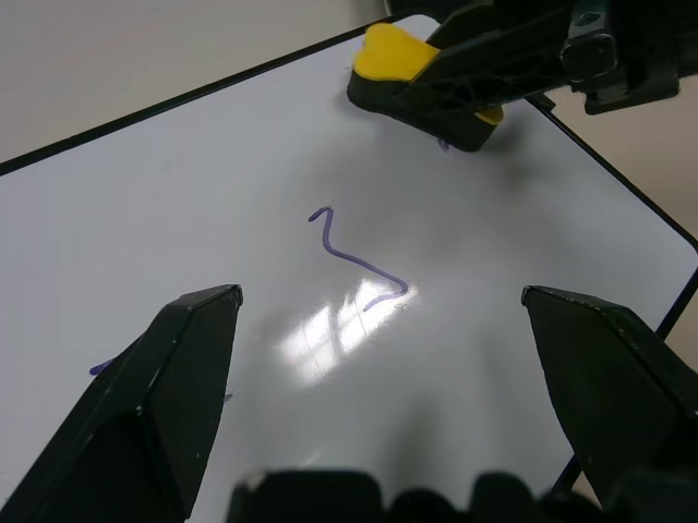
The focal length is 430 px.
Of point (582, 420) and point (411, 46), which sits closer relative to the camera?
point (582, 420)

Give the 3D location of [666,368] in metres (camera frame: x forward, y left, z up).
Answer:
(0.065, -0.048, -0.016)

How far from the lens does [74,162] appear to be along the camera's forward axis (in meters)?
0.169

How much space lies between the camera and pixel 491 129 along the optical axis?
0.180 meters

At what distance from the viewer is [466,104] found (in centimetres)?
16.6

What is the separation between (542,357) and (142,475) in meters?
0.082

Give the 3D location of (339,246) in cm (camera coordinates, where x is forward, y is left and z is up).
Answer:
(17.5, 0.4, 0.8)

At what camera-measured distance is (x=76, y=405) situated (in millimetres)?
60

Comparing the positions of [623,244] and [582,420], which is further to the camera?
[623,244]

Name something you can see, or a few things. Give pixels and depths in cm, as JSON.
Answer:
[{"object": "eraser", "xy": [390, 57], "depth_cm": 17.9}]

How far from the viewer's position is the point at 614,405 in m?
0.071

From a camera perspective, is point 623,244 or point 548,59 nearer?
point 548,59

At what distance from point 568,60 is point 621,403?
104mm

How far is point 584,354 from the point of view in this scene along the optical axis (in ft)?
0.261

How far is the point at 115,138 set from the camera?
17.7 centimetres

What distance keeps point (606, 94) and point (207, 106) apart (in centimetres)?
16.3

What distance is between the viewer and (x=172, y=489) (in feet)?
0.219

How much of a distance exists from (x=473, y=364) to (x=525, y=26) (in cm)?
11.5
